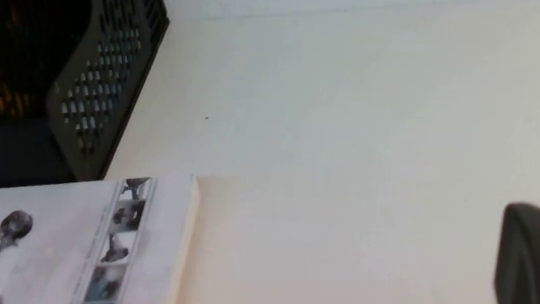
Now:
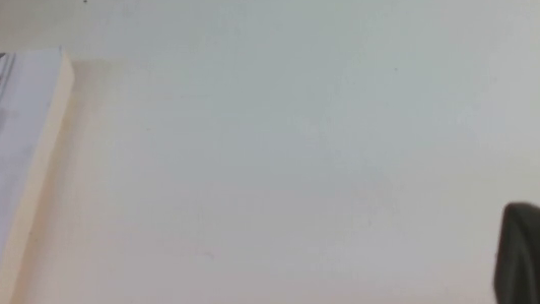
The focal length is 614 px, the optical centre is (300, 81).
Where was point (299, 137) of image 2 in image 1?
[383, 268]
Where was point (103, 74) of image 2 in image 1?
[221, 191]
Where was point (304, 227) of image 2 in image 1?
out of view
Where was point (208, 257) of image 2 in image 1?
out of view
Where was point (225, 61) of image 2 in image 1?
[322, 186]
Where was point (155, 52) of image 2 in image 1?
[264, 172]
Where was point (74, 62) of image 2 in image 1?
[199, 178]
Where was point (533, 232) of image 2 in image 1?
on the gripper
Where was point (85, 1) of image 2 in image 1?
[207, 118]
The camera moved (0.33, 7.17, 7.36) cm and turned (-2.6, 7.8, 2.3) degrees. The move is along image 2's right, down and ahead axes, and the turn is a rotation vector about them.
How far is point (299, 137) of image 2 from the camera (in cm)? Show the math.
Same point in image 1: (383, 268)
Lens distortion: small
Corrected for the turn = (383, 268) rotated by (2.6, -7.8, -2.3) degrees = (305, 235)
Disparity in y = 235 - 137 = 98 px
Pixels from centre = 235 - 81 = 154 px
Depth = (focal length * move down - pixels from centre * move ahead) / disparity = (614 * 7.17 - 154 * 7.36) / 98 = (4402.38 - 1133.44) / 98 = 3268.94 / 98 = 33.4 cm
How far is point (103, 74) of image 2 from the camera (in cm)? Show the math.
Same point in image 1: (221, 191)
Lens distortion: small
Corrected for the turn = (221, 191) rotated by (2.6, -7.8, -2.3) degrees = (139, 170)
Disparity in y = 170 - 74 = 96 px
Pixels from centre = 170 - 81 = 89 px
Depth = (focal length * move down - pixels from centre * move ahead) / disparity = (614 * 7.17 - 89 * 7.36) / 96 = (4402.38 - 655.04) / 96 = 3747.34 / 96 = 39.0 cm
